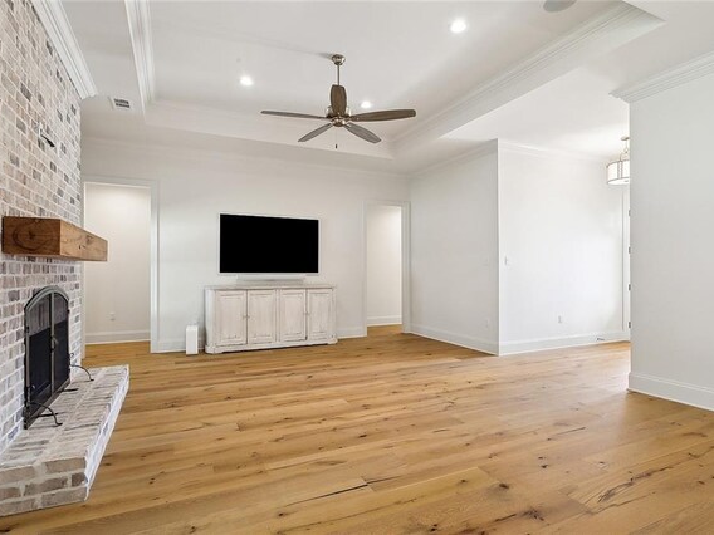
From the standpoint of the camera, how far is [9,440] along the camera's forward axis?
1843 millimetres

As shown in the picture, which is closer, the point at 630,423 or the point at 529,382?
the point at 630,423

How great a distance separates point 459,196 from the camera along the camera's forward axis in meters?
5.60

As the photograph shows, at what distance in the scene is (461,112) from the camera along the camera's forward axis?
14.4 feet

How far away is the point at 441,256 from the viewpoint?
595cm

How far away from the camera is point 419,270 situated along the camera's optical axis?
21.2 feet

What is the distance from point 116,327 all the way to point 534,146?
6.60 metres

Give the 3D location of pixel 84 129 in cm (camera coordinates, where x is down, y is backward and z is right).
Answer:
(-164, -440, -324)

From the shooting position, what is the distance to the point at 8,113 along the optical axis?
1.89m

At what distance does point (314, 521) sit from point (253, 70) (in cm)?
378

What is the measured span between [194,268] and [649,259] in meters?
5.21

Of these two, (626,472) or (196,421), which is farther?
(196,421)

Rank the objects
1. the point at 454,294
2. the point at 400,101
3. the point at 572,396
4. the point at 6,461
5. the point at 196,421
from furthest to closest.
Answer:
the point at 454,294 → the point at 400,101 → the point at 572,396 → the point at 196,421 → the point at 6,461

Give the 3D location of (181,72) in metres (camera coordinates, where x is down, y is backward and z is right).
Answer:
(-1.94, -3.69, -1.74)

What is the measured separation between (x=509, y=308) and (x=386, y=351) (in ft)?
5.61

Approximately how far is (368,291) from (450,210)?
8.57ft

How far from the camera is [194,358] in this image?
4622mm

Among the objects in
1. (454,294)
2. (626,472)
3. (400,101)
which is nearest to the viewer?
(626,472)

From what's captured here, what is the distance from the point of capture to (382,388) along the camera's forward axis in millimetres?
3457

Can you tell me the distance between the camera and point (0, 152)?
5.88 feet

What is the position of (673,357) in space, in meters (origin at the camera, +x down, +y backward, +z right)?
(0.76, -3.26, 2.67)

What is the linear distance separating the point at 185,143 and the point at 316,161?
1841 mm

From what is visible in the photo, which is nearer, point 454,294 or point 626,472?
point 626,472
